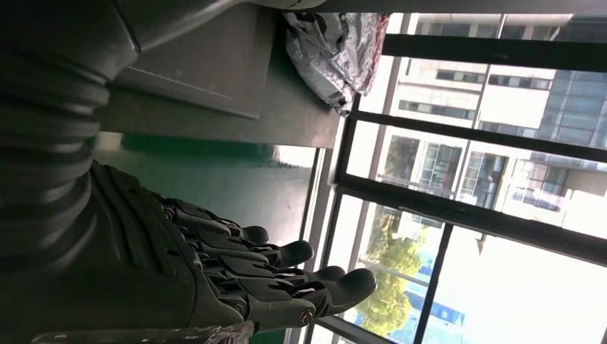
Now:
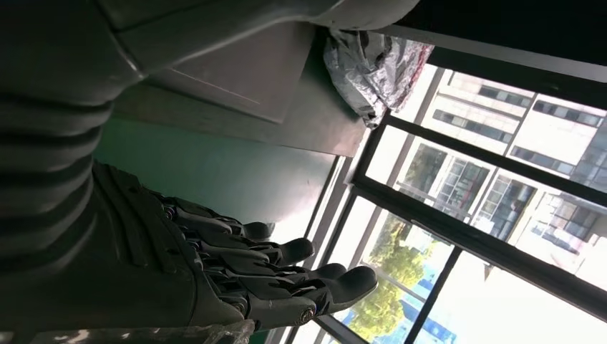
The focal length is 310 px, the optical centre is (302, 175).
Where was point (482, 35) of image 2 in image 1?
out of view
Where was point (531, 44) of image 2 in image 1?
out of view
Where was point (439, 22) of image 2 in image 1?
out of view
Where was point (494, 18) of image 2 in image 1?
out of view
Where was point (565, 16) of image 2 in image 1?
out of view
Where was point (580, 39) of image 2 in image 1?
out of view
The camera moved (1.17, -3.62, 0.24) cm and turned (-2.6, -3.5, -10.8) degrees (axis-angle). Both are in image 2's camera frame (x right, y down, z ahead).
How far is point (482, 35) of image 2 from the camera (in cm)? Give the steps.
Same point in image 1: out of view, so can't triangulate
Depth by eye ≈ 29.0 cm
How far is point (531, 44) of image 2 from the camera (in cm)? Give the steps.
Same point in image 1: out of view, so can't triangulate
Depth by eye ≈ 27.2 cm
